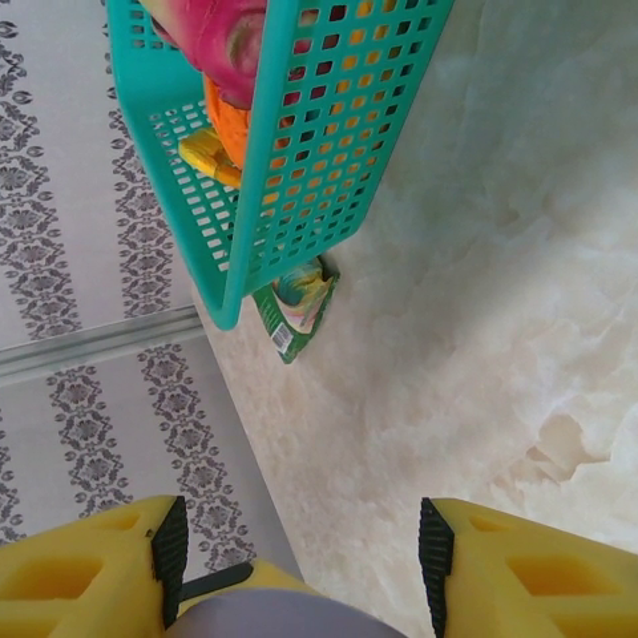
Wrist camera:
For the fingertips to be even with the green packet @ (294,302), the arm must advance 31.1 centimeters.
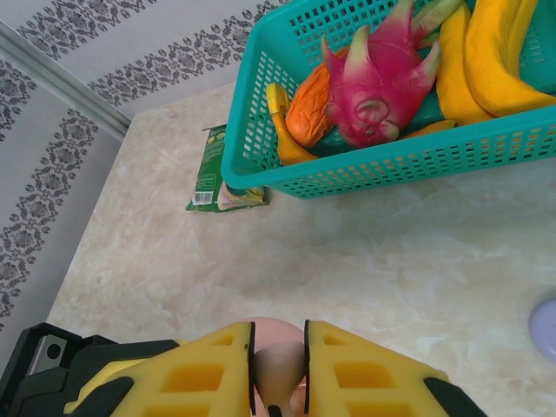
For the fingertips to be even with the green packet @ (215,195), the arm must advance 36.1 centimeters.
